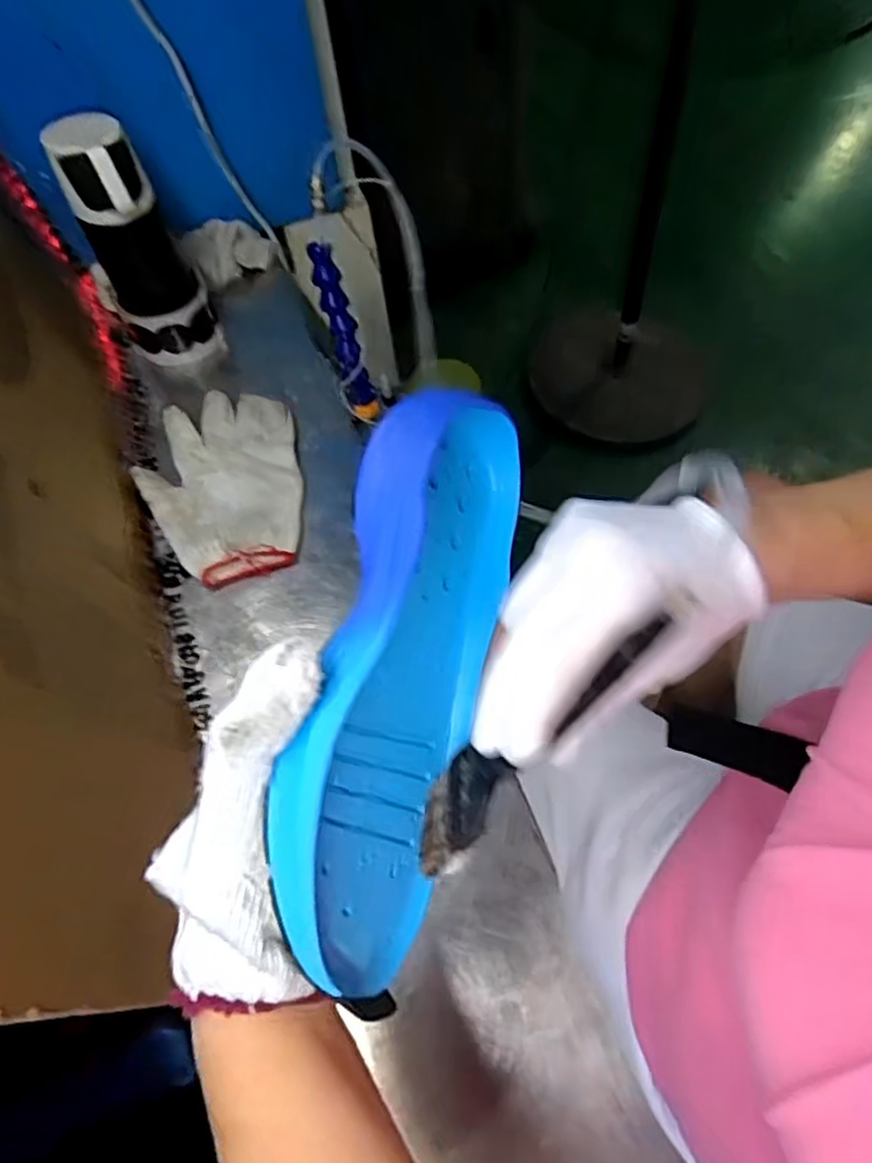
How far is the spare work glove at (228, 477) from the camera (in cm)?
61.2
